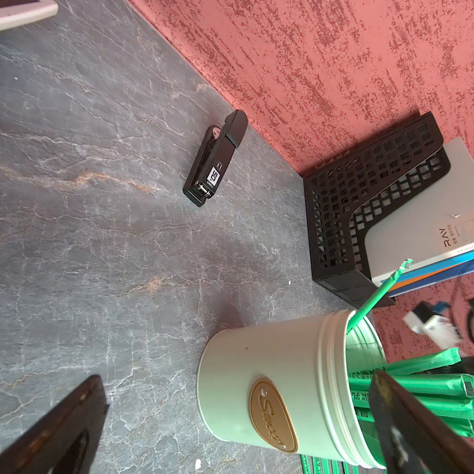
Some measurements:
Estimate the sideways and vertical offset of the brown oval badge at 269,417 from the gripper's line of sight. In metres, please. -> right 0.027m, then down 0.131m
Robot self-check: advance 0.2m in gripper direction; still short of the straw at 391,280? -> no
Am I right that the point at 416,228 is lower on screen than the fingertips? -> no
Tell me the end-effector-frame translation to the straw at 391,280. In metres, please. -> right 0.124m, then down 0.039m, then forward 0.114m
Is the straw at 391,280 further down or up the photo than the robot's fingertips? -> up
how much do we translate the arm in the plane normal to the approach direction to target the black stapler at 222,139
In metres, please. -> left 0.019m, then up 0.034m
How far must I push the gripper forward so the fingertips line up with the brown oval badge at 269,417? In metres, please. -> about 0.067m
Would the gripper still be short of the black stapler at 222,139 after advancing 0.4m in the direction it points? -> no
